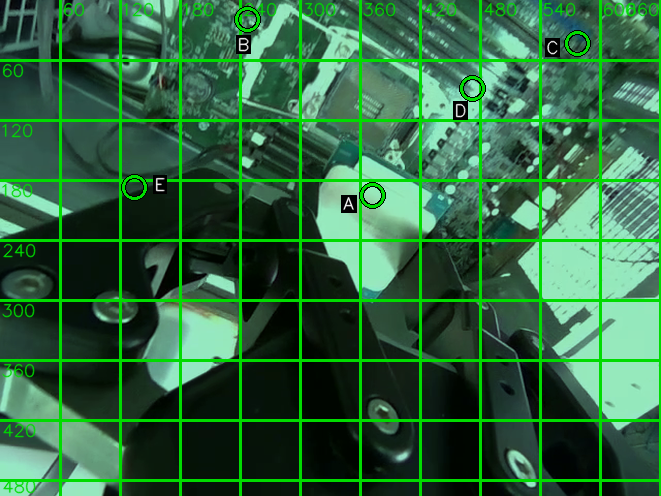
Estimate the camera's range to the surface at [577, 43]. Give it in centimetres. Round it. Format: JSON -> {"answer_cm": 28}
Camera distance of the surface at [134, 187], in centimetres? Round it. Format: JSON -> {"answer_cm": 24}
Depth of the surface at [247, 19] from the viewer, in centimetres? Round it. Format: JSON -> {"answer_cm": 27}
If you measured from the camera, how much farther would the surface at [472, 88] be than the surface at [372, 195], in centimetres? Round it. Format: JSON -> {"answer_cm": 15}
